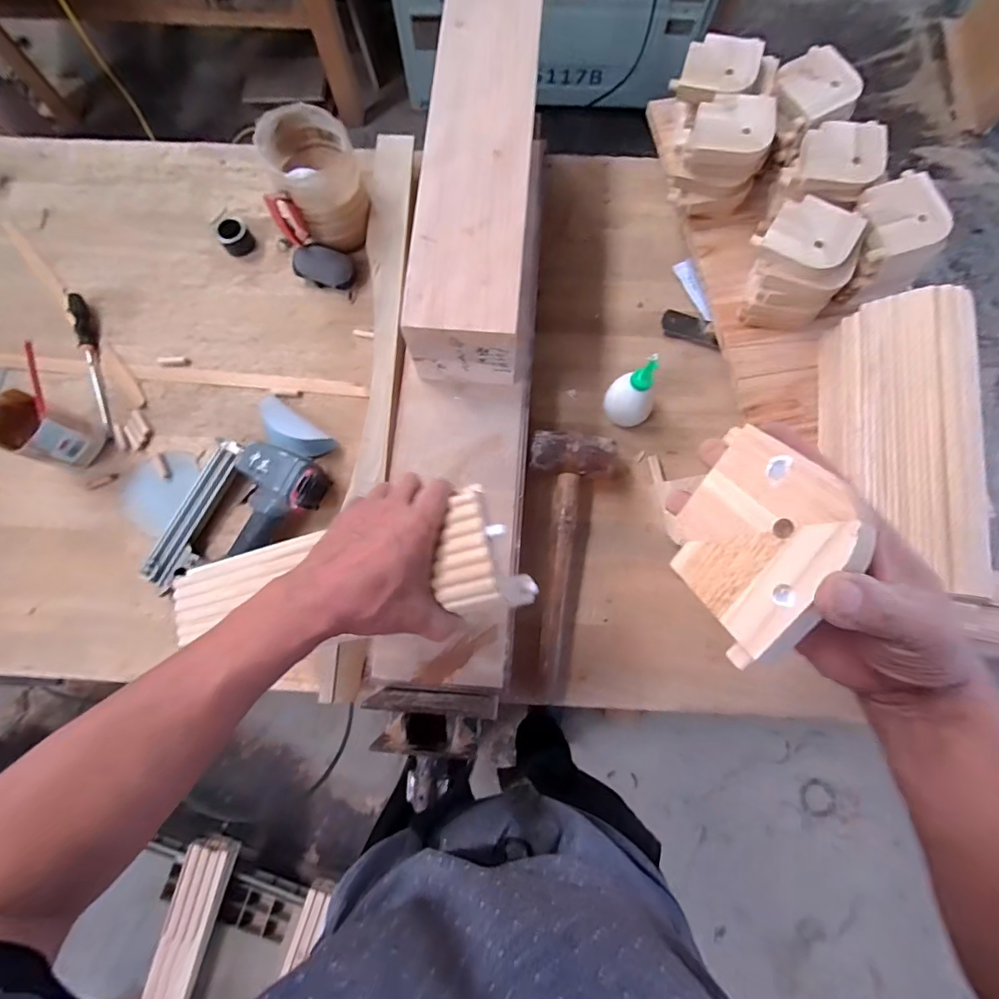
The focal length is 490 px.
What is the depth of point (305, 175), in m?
0.622
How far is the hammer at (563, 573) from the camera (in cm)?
61.1
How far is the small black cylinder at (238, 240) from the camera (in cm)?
73.1
